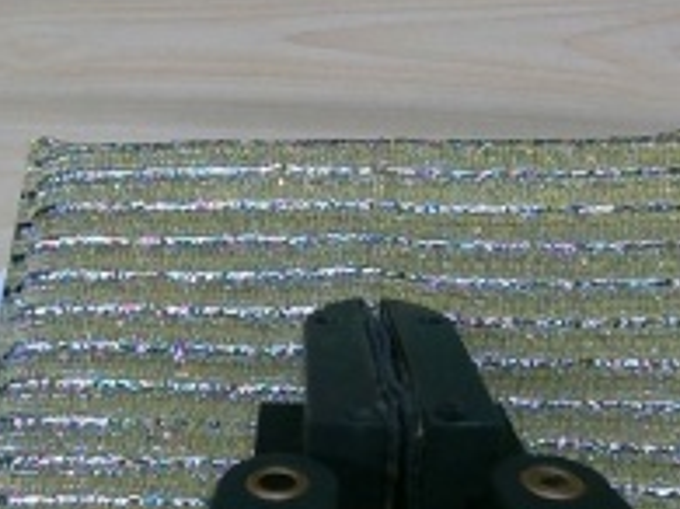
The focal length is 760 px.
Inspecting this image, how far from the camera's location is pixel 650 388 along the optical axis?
0.313 feet

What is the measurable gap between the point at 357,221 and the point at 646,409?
1.80 inches

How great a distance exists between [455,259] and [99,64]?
0.494 ft

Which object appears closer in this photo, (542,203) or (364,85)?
(542,203)

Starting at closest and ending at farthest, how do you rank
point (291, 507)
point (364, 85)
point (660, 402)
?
point (291, 507), point (660, 402), point (364, 85)

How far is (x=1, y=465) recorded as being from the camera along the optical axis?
95mm

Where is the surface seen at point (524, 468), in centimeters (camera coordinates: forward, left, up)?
(7.2, -1.8, -2.1)

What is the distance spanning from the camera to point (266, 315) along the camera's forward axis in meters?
0.10

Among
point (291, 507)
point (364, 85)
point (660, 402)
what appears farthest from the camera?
point (364, 85)

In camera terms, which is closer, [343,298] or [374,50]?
[343,298]

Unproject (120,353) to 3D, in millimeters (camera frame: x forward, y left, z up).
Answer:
(102, 30, -14)

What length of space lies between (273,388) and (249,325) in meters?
0.01

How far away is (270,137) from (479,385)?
127 mm

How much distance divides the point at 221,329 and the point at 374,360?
0.03 meters

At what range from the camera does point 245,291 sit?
106 mm

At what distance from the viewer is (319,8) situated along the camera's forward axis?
0.22 meters

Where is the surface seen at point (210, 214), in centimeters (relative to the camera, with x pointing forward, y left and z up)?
(11.2, 1.9, 0.6)

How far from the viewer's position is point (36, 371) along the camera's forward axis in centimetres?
10.1

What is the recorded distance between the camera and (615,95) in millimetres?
192

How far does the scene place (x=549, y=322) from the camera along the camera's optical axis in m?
0.10

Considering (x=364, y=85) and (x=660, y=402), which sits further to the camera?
(x=364, y=85)

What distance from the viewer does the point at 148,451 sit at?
0.10 metres
